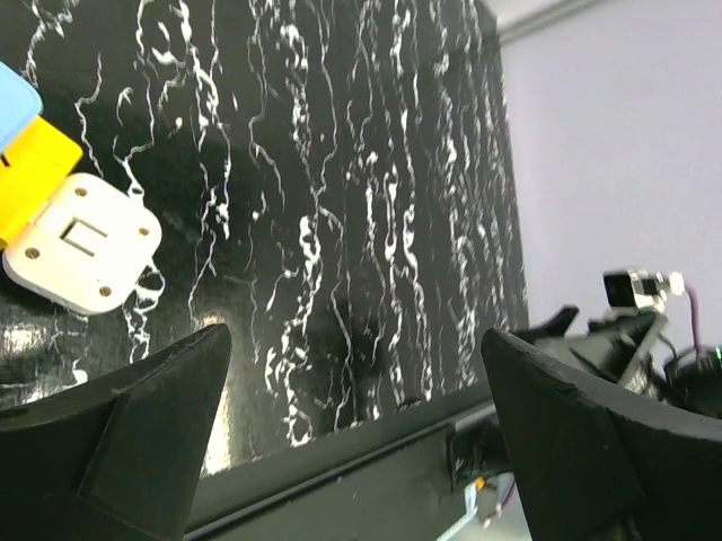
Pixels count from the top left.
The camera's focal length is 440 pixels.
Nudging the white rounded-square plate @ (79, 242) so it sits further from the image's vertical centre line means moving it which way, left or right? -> left
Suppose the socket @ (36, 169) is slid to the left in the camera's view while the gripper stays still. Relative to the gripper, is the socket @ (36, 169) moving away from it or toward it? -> away from it
